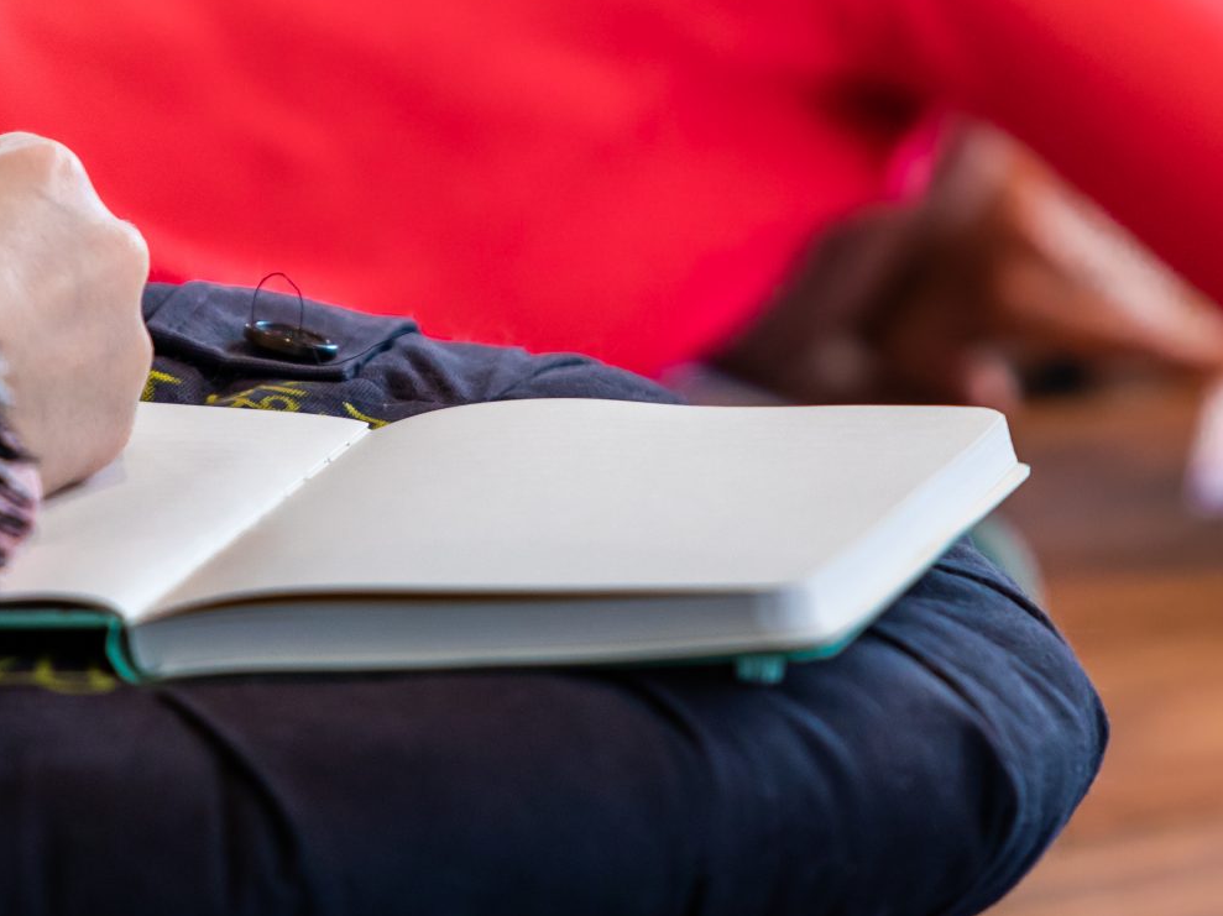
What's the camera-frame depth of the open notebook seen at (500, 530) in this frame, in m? 1.164
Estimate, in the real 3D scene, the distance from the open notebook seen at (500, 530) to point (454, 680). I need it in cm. 3.4
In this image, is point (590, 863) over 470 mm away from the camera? Yes
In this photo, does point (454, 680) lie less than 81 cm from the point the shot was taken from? No
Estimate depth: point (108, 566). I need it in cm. 116.8
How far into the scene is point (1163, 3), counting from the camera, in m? 1.647
